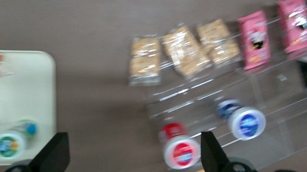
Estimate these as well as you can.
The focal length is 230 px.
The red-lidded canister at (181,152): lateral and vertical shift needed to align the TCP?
Roughly 0.062 metres right and 0.141 metres down.
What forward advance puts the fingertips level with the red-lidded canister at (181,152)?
Still 0.218 metres.
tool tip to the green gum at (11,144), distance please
Around 0.408 metres, I'd say.
